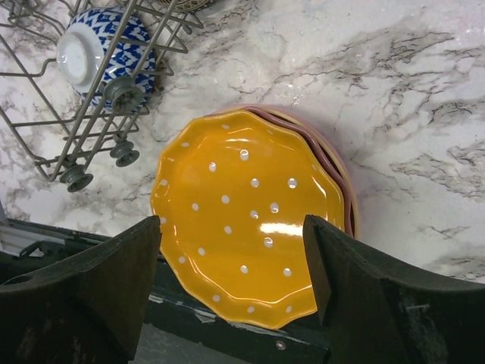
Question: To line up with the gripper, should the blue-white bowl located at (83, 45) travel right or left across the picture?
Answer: right

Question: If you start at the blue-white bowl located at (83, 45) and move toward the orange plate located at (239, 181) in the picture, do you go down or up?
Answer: down

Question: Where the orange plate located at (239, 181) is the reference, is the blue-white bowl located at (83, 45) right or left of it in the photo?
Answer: left

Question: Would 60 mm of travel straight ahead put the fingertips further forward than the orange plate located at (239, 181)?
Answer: no

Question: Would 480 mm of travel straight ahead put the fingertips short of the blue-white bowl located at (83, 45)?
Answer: no

